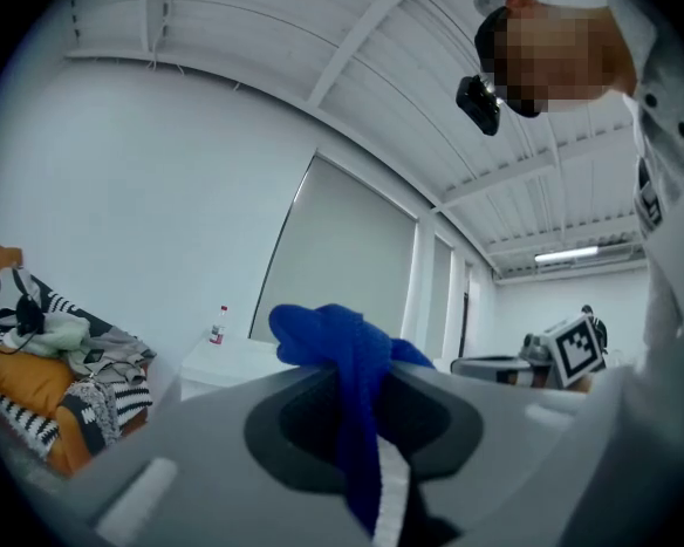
[request] Point to any cloth.
[reply] (346, 360)
[request] For this image, determine the depth of the spot at pixel (337, 234). Report lengths in meters.
[reply] 1.61 m.
